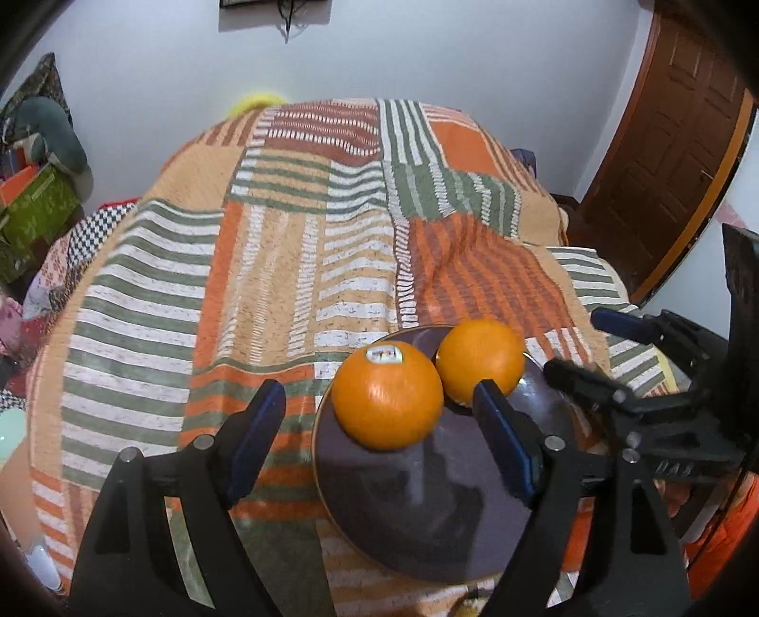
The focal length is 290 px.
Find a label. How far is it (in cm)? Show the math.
Position in the image: (383, 354)
Edge pixels: (365, 354), (402, 354)
Size in pixels = 402 − 365 = 37 px
Real size ≈ 2.0 cm
Depth = focal length × real size / size in pixels = 290 × 2.0 / 37 = 15.7 cm
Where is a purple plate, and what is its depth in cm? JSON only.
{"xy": [430, 510], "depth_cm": 14.8}
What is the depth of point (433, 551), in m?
0.126
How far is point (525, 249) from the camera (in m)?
0.326
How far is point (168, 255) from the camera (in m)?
0.226
